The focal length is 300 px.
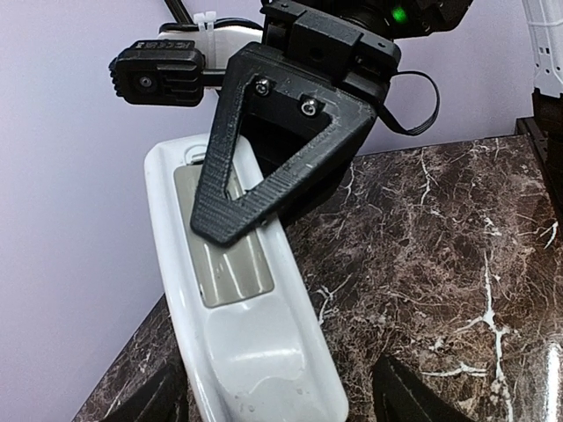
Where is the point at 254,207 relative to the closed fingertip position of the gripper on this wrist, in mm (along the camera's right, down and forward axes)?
(-9, -55, 5)

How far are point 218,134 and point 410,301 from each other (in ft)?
1.09

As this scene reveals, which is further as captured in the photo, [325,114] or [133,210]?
[133,210]

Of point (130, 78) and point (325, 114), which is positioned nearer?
point (325, 114)

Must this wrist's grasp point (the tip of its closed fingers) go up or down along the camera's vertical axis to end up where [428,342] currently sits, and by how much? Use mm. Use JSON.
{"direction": "down", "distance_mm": 91}

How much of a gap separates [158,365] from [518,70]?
35.76 inches

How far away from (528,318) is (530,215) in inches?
6.70

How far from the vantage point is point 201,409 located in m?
0.08

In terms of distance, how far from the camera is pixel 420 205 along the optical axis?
1.532 feet

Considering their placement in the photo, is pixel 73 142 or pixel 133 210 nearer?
pixel 73 142

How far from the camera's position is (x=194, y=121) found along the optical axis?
0.75 meters

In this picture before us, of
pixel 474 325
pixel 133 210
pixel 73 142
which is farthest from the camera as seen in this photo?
pixel 133 210

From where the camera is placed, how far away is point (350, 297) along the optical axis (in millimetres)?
393

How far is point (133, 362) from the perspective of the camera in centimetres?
46.8

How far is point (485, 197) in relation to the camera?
402 mm

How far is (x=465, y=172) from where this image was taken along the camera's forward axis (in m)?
0.47

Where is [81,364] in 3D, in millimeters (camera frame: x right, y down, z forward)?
(-381, 300, 459)

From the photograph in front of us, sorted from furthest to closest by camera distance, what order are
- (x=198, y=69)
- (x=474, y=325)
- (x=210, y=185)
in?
1. (x=474, y=325)
2. (x=198, y=69)
3. (x=210, y=185)

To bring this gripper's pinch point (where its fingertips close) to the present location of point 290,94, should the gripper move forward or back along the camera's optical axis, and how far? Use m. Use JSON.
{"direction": "forward", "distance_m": 0.018}

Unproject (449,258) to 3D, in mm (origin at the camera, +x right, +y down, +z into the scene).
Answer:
(236, 62, 359)

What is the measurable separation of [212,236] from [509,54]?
2.299 feet

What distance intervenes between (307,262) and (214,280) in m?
0.41

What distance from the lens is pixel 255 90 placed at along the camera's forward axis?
115 mm

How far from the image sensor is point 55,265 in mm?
454

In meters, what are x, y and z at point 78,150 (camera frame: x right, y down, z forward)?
(-0.390, -0.123, 0.506)

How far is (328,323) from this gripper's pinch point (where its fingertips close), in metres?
0.31

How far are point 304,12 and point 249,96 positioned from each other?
0.04 metres
